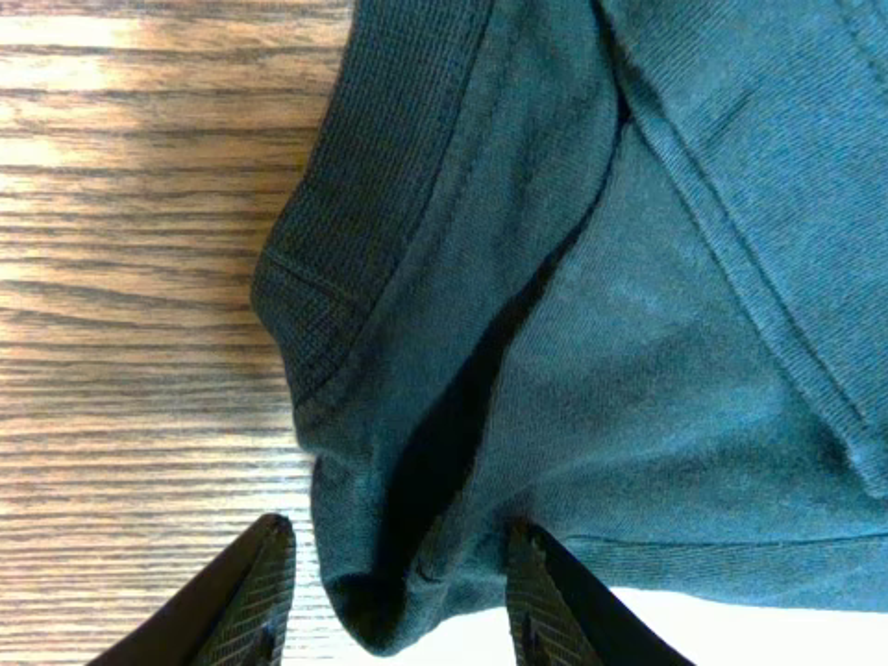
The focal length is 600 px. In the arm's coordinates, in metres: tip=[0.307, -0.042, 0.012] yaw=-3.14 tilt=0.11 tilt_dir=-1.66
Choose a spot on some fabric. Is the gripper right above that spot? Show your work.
Fabric: pixel (622, 295)
Going straight down, the gripper lands at: (399, 489)
Offset right in the picture ≈ 0.037 m
Offset up in the picture ≈ 0.037 m
Picture right, in the arm's axes = (cos(yaw), sin(yaw)) = (cos(-3.14), sin(-3.14)) = (-1.000, -0.002)
Picture up, in the arm's axes = (-sin(yaw), cos(yaw)) = (0.002, -1.000)
Move = offset right · picture right + offset up · picture up = 0.037 · (-1.000, -0.002) + 0.037 · (0.002, -1.000) = (-0.037, -0.037) m
New position = tip + move = (0.307, -0.042) + (-0.037, -0.037) = (0.270, -0.079) m
Length of the move = √((-0.037)² + (-0.037)²) = 0.052 m
Lined up (within 0.02 m)? 0.052 ≥ 0.02, so no
